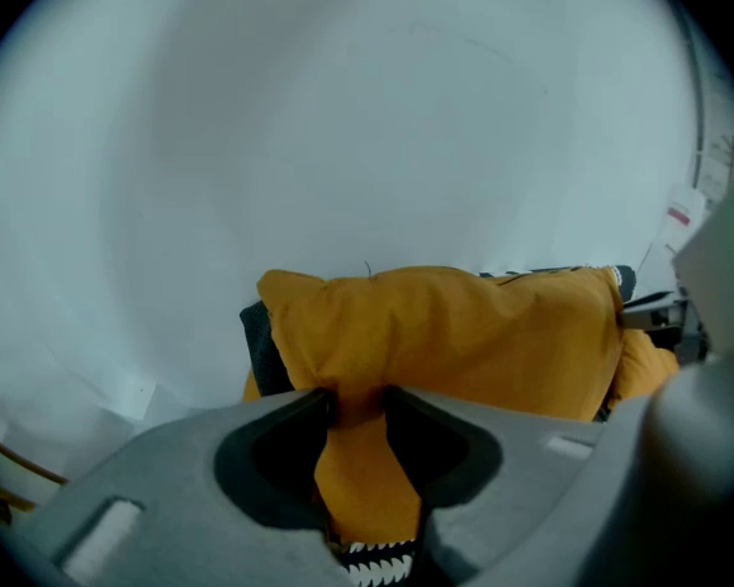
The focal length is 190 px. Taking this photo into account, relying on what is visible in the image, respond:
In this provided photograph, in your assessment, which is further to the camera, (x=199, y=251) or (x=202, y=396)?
(x=202, y=396)

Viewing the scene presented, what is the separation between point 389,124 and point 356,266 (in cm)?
14.7

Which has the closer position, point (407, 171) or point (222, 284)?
point (407, 171)

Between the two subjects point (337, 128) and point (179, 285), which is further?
point (179, 285)

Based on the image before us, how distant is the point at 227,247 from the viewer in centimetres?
16.9

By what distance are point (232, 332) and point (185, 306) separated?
0.073m

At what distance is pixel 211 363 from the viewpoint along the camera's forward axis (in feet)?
0.826

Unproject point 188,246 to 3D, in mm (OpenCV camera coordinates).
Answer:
(-191, -52, 155)

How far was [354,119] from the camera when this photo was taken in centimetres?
13.2

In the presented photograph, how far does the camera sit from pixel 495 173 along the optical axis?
0.596 ft

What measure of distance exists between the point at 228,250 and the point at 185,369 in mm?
270

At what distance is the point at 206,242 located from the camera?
16.0cm

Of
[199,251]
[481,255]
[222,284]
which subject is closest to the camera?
[199,251]

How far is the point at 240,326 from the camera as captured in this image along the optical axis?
0.746 ft

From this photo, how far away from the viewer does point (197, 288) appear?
18.2cm

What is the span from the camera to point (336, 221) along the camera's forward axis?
183 mm

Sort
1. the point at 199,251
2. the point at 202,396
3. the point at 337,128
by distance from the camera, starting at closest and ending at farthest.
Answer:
the point at 337,128, the point at 199,251, the point at 202,396

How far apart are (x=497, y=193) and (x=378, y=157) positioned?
156mm

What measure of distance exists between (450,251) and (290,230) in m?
0.191

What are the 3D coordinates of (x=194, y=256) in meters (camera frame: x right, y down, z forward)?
(-0.188, -0.041, 0.163)

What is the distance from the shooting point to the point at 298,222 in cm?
17.5

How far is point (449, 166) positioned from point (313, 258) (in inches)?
6.83

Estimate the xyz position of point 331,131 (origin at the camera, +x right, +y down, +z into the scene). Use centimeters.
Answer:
(-2.9, -14.0, 13.4)
